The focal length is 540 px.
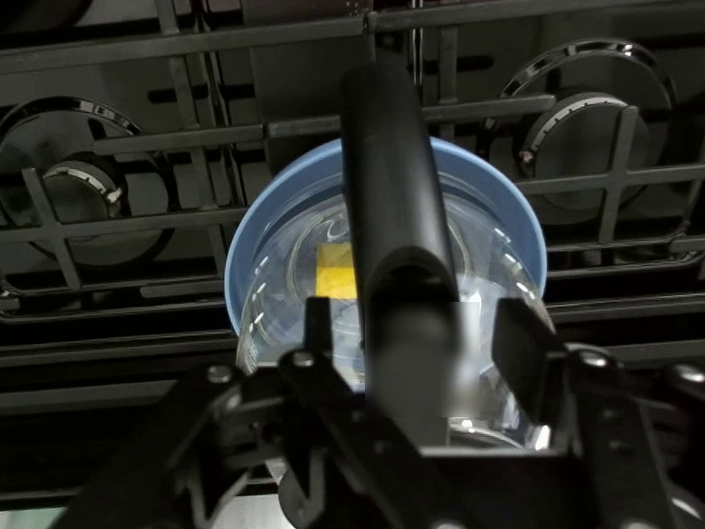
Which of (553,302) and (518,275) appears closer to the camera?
(518,275)

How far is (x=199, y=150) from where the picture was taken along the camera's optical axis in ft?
1.047

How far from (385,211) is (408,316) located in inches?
1.23

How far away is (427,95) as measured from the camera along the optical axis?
12.61 inches

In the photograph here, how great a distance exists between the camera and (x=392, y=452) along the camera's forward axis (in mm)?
87

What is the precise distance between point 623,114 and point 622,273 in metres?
0.142

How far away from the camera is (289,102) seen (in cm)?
33.2

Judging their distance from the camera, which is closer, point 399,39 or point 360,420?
point 360,420

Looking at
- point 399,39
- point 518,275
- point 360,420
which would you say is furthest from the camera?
point 399,39

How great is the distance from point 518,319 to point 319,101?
8.93 inches

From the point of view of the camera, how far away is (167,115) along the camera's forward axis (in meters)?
0.334

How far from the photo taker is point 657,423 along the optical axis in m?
0.119

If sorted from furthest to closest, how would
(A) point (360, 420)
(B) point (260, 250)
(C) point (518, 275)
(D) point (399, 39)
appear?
(D) point (399, 39)
(B) point (260, 250)
(C) point (518, 275)
(A) point (360, 420)

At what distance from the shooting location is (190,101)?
0.310 m

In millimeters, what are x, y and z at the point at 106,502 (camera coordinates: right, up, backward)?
(-38, -36, -80)

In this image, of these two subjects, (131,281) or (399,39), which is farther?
(131,281)

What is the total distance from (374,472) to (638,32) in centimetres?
36.3

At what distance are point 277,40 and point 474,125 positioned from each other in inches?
5.52

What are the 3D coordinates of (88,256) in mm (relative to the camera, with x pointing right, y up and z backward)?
(-191, 6, -377)

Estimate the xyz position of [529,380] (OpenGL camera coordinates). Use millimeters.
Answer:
(45, -30, -142)

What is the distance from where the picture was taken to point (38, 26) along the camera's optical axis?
30.9 centimetres

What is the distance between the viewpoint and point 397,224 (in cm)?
15.4

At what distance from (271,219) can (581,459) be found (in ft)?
0.659
